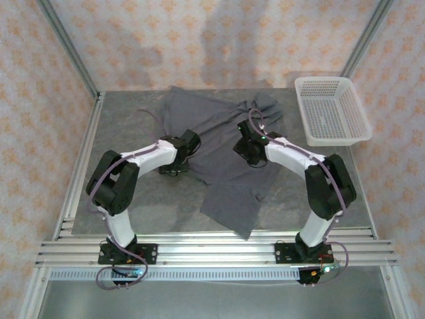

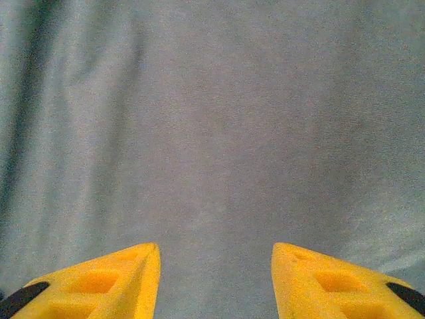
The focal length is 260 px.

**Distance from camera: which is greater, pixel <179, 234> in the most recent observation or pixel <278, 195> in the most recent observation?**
Pixel <179, 234> in the most recent observation

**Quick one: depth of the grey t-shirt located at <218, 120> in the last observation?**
0.153 m

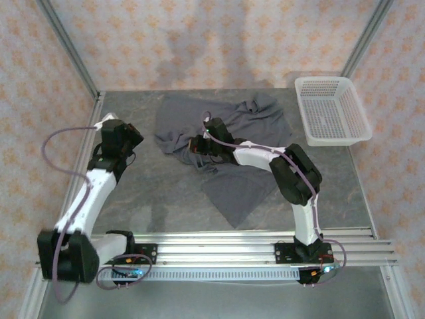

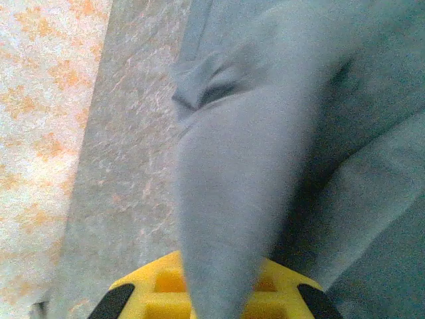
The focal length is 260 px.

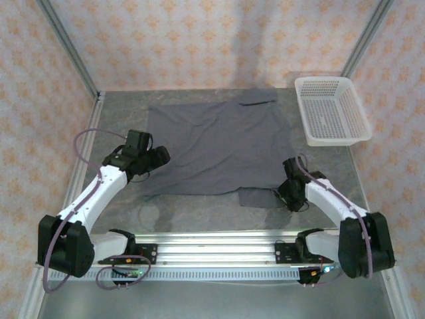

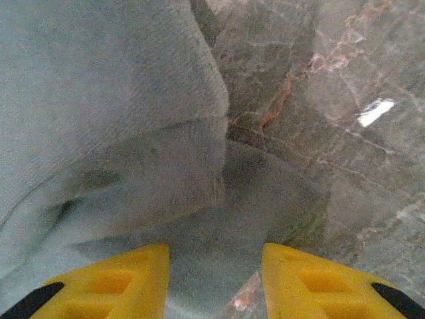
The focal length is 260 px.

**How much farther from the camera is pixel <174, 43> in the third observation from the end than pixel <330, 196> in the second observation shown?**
0.160 m

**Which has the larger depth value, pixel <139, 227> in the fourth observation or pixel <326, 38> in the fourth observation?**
Pixel <139, 227> in the fourth observation

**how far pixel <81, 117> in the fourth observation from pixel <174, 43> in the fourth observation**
0.333 m

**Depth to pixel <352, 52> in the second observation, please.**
0.121 m

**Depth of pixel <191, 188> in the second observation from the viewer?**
0.167 m

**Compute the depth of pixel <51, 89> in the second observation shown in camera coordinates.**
0.207 m

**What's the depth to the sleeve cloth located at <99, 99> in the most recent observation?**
0.077 m

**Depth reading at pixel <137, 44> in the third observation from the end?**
0.361 m

